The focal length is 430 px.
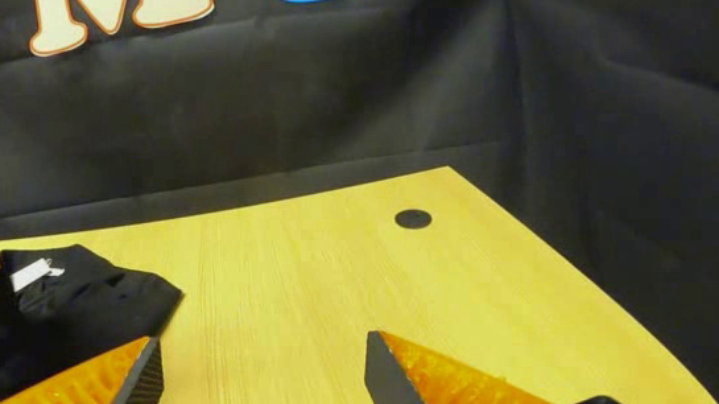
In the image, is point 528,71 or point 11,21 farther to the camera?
point 528,71

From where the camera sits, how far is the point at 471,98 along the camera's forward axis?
0.945m

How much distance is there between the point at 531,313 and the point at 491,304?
0.047 meters

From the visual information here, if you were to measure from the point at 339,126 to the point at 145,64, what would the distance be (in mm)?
412

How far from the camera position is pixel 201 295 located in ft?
1.583

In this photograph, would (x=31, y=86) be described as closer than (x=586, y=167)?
Yes

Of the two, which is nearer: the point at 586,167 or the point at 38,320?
the point at 38,320

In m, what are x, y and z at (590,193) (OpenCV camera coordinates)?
(0.520, -0.016, 0.871)

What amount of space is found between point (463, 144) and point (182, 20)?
67.8cm

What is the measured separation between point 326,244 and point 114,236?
343 millimetres

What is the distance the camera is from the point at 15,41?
58.0 cm

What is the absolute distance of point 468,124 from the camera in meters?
0.975

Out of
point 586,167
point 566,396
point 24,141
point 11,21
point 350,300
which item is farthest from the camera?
point 586,167

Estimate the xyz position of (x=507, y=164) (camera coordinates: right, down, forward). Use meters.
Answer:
(0.381, -0.104, 1.063)

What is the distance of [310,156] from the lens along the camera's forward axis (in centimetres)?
90.1

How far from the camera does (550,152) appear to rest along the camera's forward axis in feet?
3.131

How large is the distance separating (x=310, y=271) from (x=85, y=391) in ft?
1.424

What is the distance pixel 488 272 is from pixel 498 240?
7.3 cm

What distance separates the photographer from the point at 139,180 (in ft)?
2.617

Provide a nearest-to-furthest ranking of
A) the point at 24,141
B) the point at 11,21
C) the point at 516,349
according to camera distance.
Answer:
the point at 516,349, the point at 11,21, the point at 24,141

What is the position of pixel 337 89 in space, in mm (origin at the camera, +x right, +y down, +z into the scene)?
(-37, -254, 841)

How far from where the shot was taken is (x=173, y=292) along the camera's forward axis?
47.7cm

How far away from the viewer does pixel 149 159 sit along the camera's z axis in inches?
30.91
